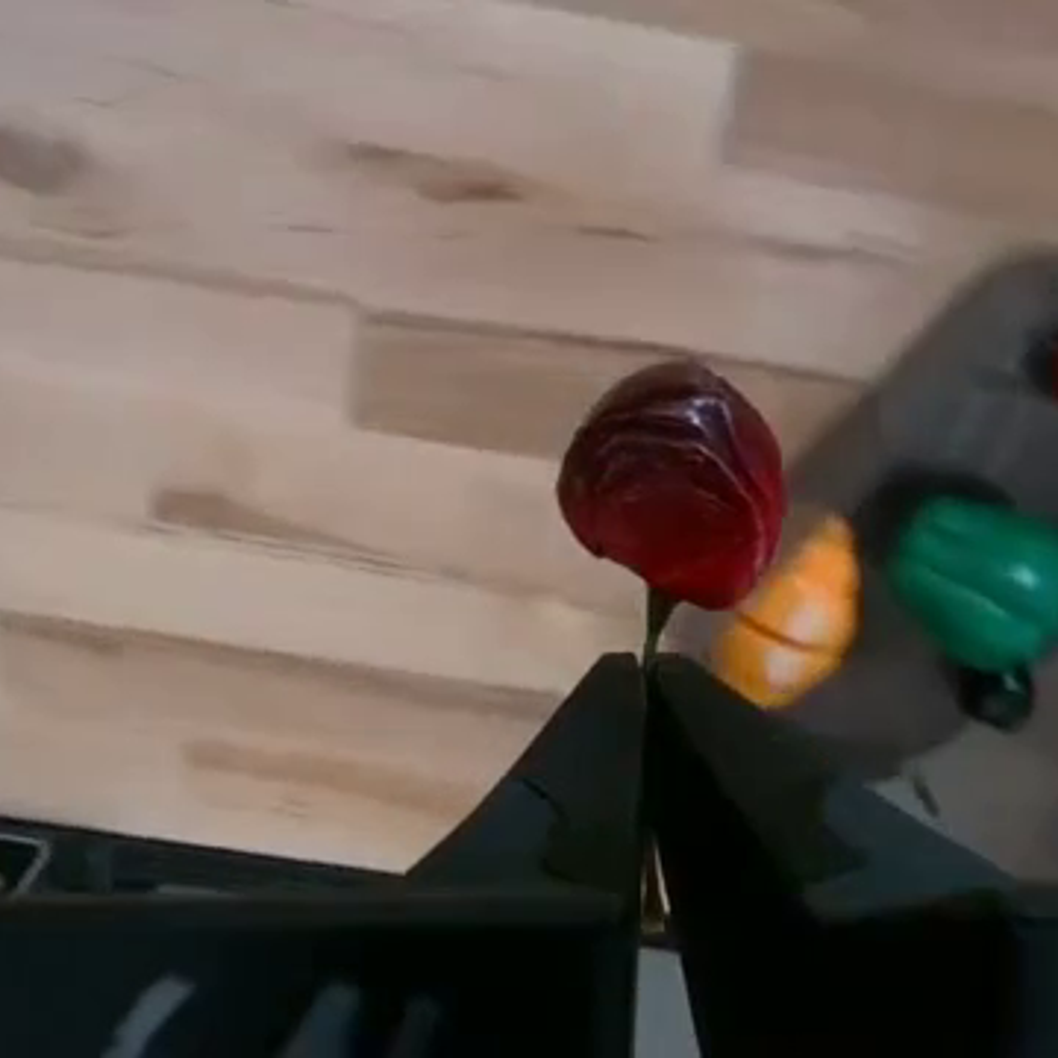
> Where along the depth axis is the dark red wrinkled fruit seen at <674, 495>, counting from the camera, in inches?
4.2 inches
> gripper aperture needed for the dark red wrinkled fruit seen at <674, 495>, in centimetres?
2.6 centimetres
